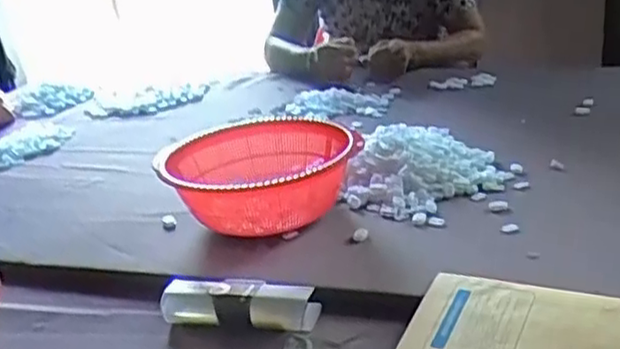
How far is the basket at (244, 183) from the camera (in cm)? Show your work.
Endpoints: (153, 170), (363, 138)
Real size ≈ 26.2 cm
Size in pixels = √((363 - 153)² + (170 - 138)²) = 212 px
Focal length ≈ 690 px
Distance = focal length · real size / size in pixels = 690 · 26.2 / 212 = 85.3 cm
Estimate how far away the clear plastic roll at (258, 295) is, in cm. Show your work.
Endpoints: (160, 298), (320, 308)
Real size ≈ 16.0 cm
Size in pixels = √((320 - 160)² + (308 - 298)²) = 160 px
Distance = focal length · real size / size in pixels = 690 · 16.0 / 160 = 69.0 cm
